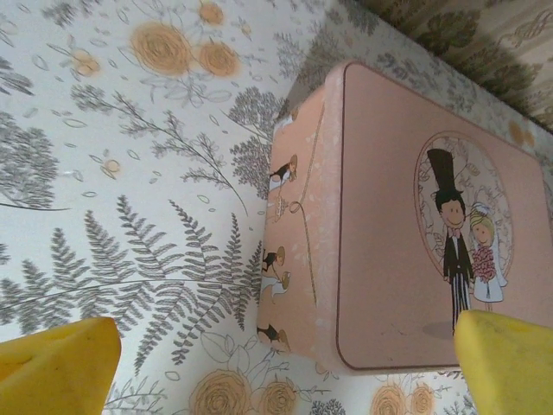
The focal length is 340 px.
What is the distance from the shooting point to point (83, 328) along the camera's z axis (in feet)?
0.27

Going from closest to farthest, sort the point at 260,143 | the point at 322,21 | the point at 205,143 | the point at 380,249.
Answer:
the point at 380,249 < the point at 205,143 < the point at 260,143 < the point at 322,21

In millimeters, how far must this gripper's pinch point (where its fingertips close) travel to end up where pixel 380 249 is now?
106

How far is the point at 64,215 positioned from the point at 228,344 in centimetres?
12.5

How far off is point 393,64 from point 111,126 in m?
0.30

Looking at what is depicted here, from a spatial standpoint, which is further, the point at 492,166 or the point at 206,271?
the point at 492,166

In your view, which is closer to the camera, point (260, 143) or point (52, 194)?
point (52, 194)

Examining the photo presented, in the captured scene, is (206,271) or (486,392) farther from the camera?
(206,271)

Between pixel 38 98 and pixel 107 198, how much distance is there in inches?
2.68

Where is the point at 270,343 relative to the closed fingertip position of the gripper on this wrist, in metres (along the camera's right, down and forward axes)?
(-0.008, 0.053, 0.122)

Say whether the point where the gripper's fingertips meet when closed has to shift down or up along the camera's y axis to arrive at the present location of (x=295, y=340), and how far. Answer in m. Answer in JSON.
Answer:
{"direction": "down", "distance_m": 0.040}

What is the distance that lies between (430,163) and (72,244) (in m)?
0.22

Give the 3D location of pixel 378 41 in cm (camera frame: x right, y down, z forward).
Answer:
(10.7, -18.1, 36.4)

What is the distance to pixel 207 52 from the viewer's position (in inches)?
9.97

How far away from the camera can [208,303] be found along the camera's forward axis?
21.6 centimetres

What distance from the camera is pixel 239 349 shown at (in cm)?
22.1

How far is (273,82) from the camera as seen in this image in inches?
11.00

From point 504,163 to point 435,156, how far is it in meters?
0.09

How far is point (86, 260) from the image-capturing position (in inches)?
7.36

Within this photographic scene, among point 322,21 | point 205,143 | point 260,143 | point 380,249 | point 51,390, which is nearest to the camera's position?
point 51,390

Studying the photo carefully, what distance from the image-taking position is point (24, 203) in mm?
177

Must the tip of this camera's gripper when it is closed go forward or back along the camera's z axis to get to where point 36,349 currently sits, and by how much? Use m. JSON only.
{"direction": "back", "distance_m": 0.021}

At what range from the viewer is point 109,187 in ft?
0.66

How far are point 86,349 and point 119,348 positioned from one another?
0.67 inches

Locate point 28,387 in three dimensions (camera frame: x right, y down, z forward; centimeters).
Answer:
(-4.8, 3.4, 6.4)

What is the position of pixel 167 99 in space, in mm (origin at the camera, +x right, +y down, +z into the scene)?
(-77, -74, 230)

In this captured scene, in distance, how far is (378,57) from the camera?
0.36 meters
